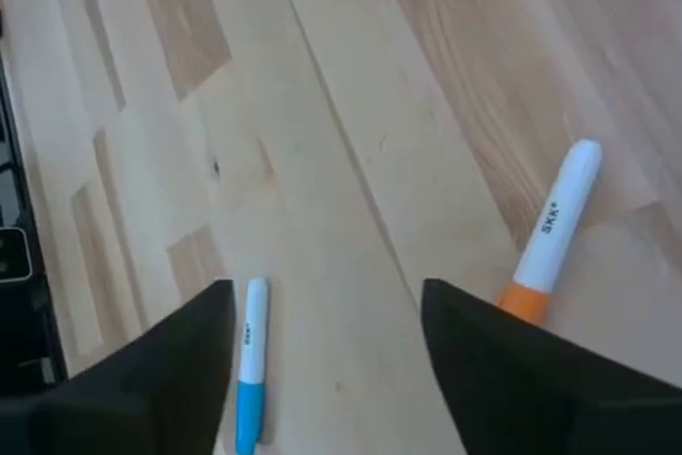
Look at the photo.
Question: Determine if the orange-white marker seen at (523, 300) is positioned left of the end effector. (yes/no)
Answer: No.

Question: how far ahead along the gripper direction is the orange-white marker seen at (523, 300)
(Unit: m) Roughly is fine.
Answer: Roughly 0.04m.

